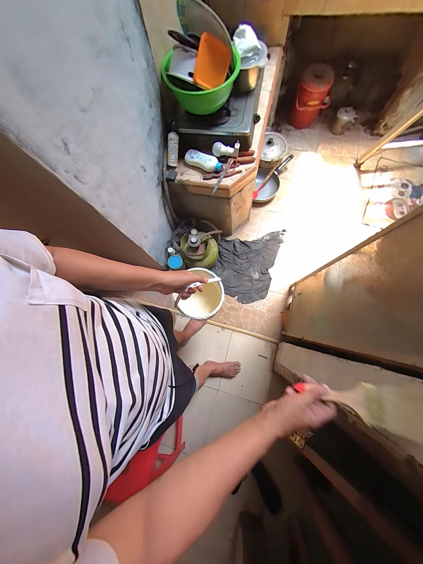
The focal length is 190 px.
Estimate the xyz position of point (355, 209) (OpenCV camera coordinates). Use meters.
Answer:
(1.105, -0.554, 1.456)

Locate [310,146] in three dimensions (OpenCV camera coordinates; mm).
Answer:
(858, -1171, 1640)

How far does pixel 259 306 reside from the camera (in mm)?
1313

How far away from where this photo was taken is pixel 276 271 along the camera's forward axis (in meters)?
1.345

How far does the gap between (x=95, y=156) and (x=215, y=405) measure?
1.355 metres

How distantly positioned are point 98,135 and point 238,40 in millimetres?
812

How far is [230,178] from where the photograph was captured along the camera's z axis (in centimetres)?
96.6

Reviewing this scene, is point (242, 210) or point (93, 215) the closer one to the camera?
point (93, 215)

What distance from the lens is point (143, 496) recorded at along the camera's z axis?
291 mm

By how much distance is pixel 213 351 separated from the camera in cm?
127.3

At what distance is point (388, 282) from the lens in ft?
1.481

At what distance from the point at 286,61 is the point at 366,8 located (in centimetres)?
43.5

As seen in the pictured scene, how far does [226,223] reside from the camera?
4.152ft

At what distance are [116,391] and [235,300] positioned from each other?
111.3 cm

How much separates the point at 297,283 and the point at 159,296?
94.4cm

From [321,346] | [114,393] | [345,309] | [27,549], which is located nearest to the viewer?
[27,549]

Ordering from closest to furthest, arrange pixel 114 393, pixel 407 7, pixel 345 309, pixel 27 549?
pixel 27 549 → pixel 114 393 → pixel 345 309 → pixel 407 7

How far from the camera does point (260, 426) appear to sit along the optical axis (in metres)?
0.347

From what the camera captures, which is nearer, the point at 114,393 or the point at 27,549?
the point at 27,549

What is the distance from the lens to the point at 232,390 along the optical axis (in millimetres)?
1202

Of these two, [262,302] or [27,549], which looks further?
[262,302]

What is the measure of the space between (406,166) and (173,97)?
1.927m

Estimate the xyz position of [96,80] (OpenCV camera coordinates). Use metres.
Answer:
(-0.339, -0.591, 0.557)
